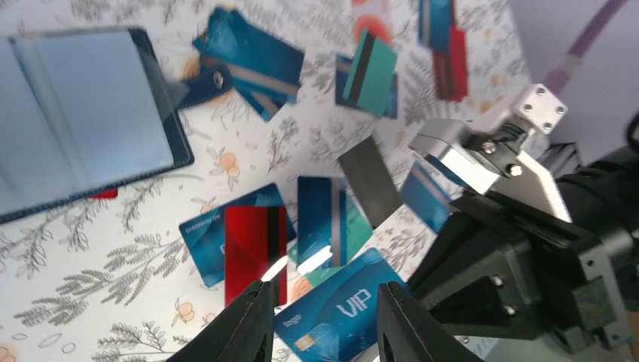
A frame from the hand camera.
If two balls were rolled at equal speed straight from the camera, one to the blue VIP credit card at [327, 324] and one to the blue card marked VIP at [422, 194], which object would be hit first, the blue card marked VIP or the blue VIP credit card at [327, 324]?

The blue VIP credit card.

If this image were displayed mirrored, would the blue card marked VIP show up on the right or left half?

Left.

The blue card marked VIP should sit in the middle of the final image. Trimming is not allowed, only adding canvas: which side, right or left?

Right.

Does the blue card marked VIP fail to be farther from the camera than the blue VIP credit card at [327, 324]?

No.

Which of the blue card marked VIP or the blue VIP credit card at [327, 324] would a wiper moving upward from the image's bottom border reach sooner?

The blue VIP credit card.

